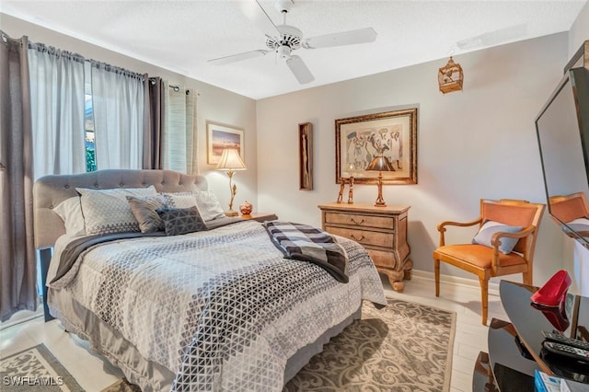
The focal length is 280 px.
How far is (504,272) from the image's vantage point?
2.36m

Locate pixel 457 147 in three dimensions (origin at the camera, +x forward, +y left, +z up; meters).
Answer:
(3.05, -1.76, 0.52)

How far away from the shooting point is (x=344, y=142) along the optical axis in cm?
376

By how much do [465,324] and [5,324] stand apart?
3.69 meters

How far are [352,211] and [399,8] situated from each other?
189 cm

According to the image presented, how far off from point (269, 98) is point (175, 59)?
163 centimetres

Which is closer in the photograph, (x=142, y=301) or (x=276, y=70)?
(x=142, y=301)

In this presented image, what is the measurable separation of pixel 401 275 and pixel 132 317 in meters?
2.46

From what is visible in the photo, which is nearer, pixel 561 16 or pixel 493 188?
pixel 561 16

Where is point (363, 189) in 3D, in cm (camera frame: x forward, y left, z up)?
(370, -90, 9)

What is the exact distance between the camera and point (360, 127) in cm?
362

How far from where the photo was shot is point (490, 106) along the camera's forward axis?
113 inches

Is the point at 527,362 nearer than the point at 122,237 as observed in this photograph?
Yes

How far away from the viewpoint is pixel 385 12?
223 cm

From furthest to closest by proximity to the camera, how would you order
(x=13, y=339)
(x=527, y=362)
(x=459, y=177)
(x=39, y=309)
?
(x=459, y=177) > (x=39, y=309) > (x=13, y=339) > (x=527, y=362)

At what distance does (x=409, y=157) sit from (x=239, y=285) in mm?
2697

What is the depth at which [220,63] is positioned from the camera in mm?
2490

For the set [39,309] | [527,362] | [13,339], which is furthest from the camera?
[39,309]

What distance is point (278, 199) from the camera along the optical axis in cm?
445

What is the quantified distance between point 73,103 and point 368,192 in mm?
3265

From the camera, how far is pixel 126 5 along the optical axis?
214cm

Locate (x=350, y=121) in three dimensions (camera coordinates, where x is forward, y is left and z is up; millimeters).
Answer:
(3691, -726, 965)

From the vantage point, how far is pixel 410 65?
326cm
